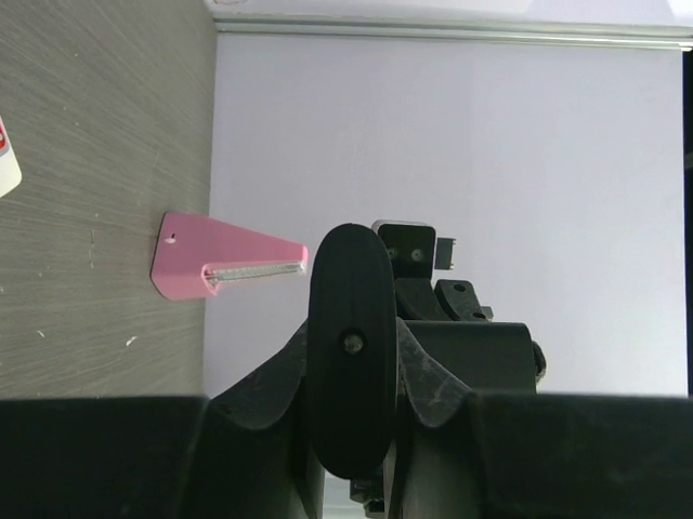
At what distance from the camera does the spot at (190, 212) appear? Use a full sentence.
=> The spot at (190, 212) sits 765mm from the camera.
Range to the spot at (604, 273)? Use a full sentence.
=> In this image, the depth of the spot at (604, 273) is roughly 880mm.
Say the depth of the spot at (258, 70). Use a full sentence.
=> From where the picture was taken, the spot at (258, 70) is about 905mm away.
Which one is more distant from the lens: the spot at (632, 121) or the spot at (212, 239)? Use a full sentence.
=> Measured from the camera, the farther of the spot at (632, 121) and the spot at (212, 239) is the spot at (632, 121).
